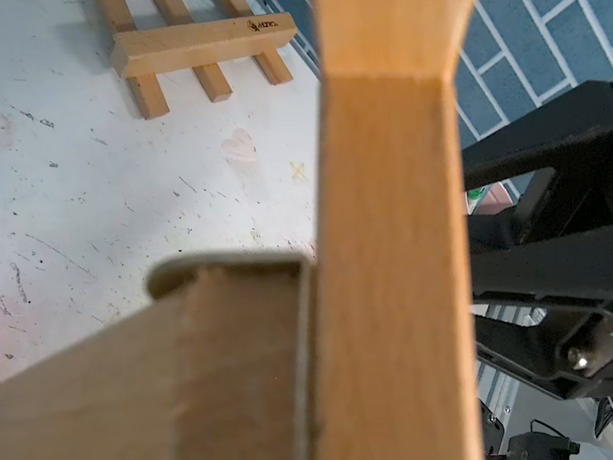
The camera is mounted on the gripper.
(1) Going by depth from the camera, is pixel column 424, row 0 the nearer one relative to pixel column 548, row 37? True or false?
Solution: True
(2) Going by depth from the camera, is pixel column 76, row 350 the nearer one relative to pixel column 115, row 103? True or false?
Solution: True
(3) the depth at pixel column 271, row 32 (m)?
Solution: That's 0.502 m.
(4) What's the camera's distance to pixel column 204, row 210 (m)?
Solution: Somewhere near 0.447 m.
